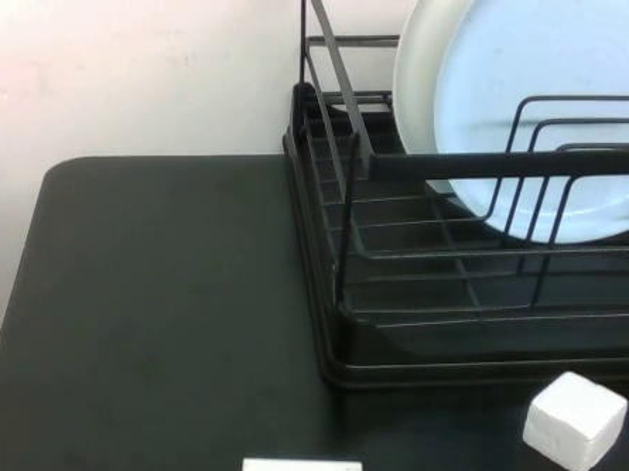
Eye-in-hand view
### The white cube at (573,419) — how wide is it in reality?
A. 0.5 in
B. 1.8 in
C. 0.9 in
B.

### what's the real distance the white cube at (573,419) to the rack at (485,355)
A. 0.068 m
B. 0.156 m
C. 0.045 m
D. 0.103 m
A.

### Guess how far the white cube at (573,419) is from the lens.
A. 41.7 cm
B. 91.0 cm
A.

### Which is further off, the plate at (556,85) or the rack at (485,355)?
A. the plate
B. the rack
A.

